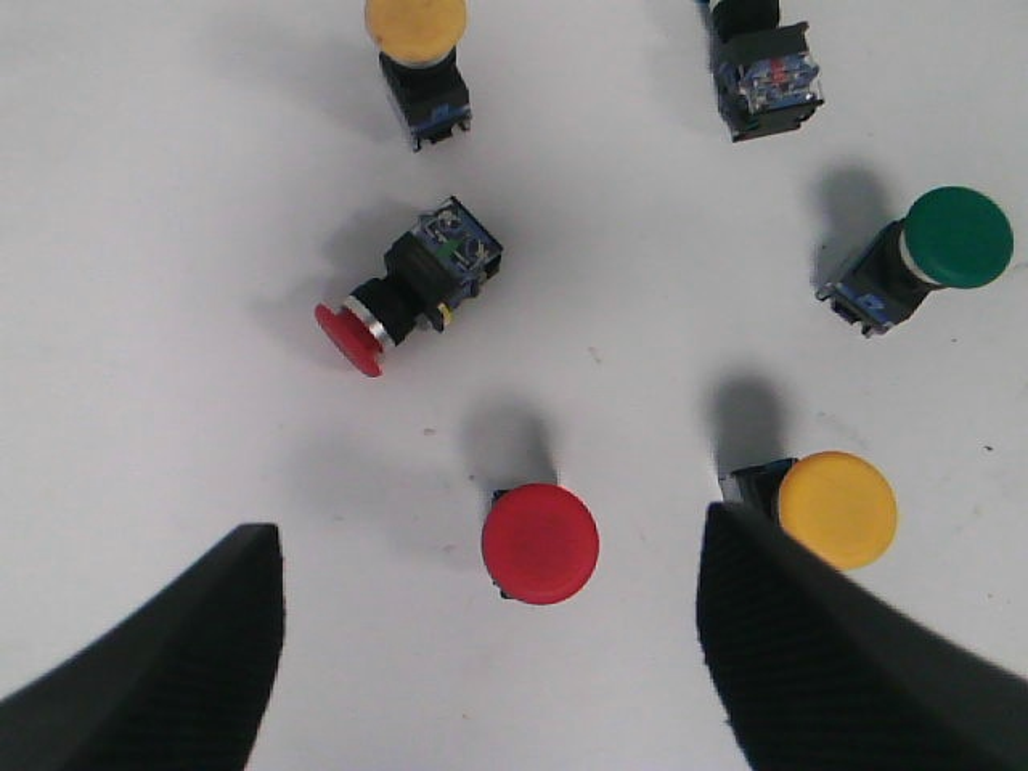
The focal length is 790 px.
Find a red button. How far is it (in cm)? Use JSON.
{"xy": [540, 538], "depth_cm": 25.9}
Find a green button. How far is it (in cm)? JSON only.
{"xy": [958, 233], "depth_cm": 28.2}
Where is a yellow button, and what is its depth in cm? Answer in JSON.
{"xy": [837, 501], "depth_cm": 26.1}
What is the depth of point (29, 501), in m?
0.329
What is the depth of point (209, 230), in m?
0.354
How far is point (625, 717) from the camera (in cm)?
31.5
